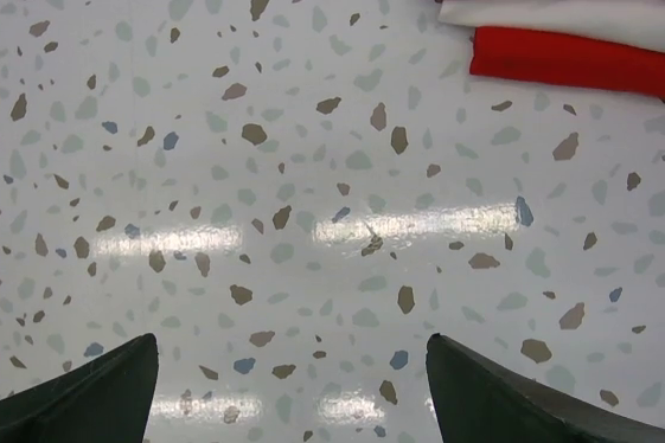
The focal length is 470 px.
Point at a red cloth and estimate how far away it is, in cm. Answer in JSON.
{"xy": [552, 58], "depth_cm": 30.4}
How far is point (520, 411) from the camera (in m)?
0.09
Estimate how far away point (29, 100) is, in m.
0.41
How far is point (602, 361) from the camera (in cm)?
32.3
